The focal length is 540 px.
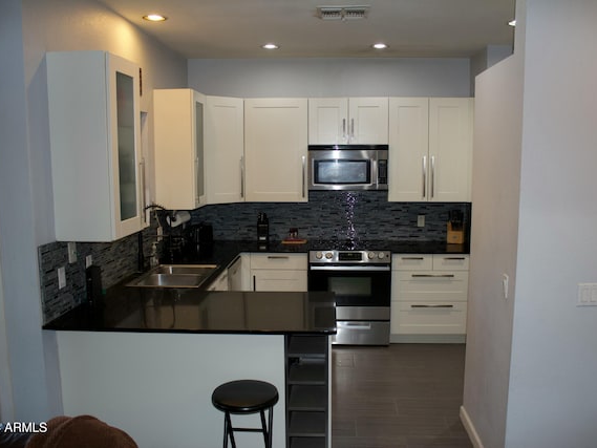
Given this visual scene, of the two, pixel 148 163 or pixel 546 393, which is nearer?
pixel 546 393

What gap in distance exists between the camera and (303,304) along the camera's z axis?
315cm

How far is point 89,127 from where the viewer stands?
9.21ft

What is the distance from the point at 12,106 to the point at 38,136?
18cm

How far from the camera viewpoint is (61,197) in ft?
9.36

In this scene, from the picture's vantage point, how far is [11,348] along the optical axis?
277 cm

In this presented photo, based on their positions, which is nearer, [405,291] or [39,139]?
[39,139]

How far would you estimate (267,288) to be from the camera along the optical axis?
5068mm

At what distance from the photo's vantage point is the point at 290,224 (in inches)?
220

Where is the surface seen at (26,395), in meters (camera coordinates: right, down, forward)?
(-1.39, 0.88, 2.80)

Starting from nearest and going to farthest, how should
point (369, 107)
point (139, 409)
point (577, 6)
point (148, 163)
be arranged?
1. point (577, 6)
2. point (139, 409)
3. point (148, 163)
4. point (369, 107)

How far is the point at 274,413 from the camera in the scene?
284 centimetres

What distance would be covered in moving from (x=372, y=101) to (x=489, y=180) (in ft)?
7.26

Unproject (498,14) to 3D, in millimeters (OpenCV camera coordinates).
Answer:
(1335, -1397, 3582)

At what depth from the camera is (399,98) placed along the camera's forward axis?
4985 mm

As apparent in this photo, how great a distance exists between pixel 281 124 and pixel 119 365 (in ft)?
9.43

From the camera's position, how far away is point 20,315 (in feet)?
8.99

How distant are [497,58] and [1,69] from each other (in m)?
3.83

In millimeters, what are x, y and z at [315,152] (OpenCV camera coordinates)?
(158, -667, 5061)

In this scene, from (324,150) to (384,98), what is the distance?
73 cm

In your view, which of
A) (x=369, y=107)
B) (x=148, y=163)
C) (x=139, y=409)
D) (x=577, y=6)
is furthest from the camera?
(x=369, y=107)

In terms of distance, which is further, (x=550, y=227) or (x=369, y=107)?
(x=369, y=107)

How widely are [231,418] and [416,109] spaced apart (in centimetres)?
329
